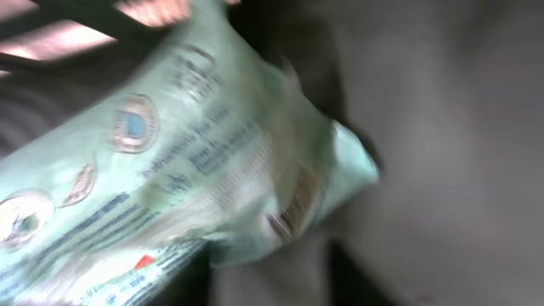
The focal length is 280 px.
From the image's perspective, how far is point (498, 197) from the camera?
0.095 m

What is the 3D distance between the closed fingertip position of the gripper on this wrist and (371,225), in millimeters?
39

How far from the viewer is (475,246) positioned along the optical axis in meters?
0.100

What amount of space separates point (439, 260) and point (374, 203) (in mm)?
35

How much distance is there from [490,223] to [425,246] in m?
0.024

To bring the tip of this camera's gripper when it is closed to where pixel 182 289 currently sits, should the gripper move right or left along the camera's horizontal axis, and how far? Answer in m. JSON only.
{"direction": "left", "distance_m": 0.020}

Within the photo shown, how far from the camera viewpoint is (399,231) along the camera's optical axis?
102 mm

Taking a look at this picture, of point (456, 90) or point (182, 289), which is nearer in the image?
point (182, 289)

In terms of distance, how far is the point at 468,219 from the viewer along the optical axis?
9.8 centimetres

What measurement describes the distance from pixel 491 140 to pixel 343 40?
59 mm

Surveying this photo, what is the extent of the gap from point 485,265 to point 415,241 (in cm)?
2.8

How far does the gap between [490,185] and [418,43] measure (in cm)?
5.5

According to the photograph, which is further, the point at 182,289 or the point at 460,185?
the point at 460,185

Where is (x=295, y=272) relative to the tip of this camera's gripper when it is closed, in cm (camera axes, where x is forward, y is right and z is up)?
(1.6, 1.0, -1.4)

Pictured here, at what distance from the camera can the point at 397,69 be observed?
0.288 feet

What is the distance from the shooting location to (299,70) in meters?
0.090

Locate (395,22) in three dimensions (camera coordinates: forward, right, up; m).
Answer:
(0.084, 0.038, 0.040)

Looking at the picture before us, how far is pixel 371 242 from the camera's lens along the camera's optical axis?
105 millimetres

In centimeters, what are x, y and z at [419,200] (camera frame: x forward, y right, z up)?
(9.8, 5.2, -1.7)

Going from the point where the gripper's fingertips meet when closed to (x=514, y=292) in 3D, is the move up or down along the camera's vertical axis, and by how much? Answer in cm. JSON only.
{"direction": "down", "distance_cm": 1.9}

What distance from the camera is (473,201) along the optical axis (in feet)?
0.317

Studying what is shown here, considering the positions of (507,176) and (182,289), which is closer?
(182,289)

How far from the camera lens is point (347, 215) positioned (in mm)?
103

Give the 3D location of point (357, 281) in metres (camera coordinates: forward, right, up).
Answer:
(0.066, 0.020, -0.031)

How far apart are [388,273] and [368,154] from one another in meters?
0.050
